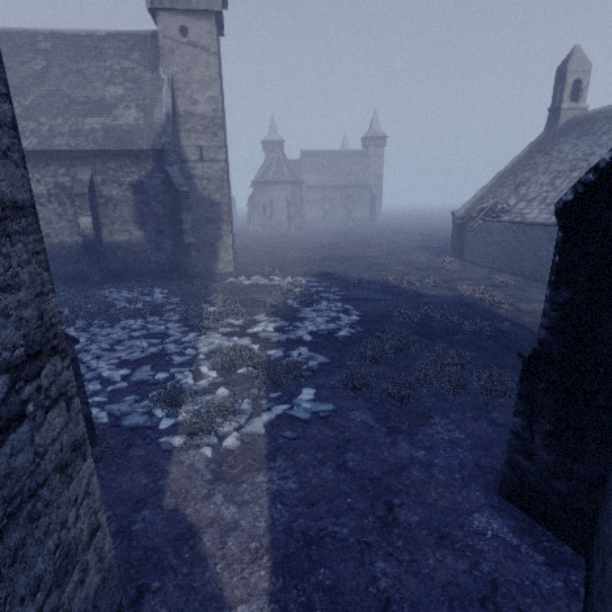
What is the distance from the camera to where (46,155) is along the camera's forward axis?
72.8 ft

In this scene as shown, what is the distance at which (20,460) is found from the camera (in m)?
2.50

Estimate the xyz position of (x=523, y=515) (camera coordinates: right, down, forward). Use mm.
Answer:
(2984, 2886, 5524)

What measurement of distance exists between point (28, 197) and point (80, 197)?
21.7 m

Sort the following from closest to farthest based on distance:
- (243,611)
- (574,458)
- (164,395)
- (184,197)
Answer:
(243,611) → (574,458) → (164,395) → (184,197)

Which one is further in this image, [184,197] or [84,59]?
[84,59]

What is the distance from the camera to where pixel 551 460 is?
5129mm

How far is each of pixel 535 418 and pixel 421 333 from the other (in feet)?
27.5

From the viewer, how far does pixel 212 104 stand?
24748 mm

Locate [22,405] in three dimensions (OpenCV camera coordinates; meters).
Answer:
(-1.78, 0.63, 2.59)

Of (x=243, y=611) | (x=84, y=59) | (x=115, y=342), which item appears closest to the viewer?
(x=243, y=611)

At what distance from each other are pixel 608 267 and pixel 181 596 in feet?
19.0

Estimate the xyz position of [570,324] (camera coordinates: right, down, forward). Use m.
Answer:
(3.02, 0.23, 4.79)

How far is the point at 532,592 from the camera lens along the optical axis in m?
4.37

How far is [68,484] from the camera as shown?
3073 millimetres

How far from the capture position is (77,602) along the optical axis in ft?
9.94

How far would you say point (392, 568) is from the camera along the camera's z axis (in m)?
4.72

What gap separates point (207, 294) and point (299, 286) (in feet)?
14.7

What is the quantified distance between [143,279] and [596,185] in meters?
23.2

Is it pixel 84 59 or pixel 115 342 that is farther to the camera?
pixel 84 59

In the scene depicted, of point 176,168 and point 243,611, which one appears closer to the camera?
point 243,611

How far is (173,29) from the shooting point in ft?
77.8

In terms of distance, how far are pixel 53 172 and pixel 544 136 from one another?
99.9ft
